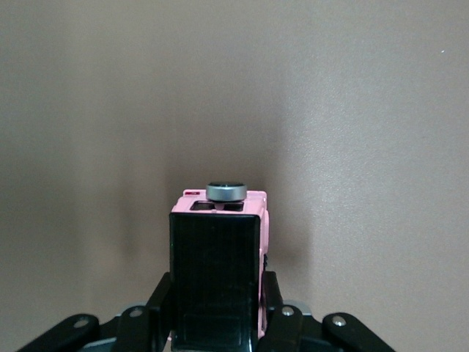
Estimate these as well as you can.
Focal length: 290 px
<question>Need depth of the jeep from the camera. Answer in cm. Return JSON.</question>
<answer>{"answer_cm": 12.9}</answer>
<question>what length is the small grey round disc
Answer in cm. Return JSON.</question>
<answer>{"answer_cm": 2.0}</answer>
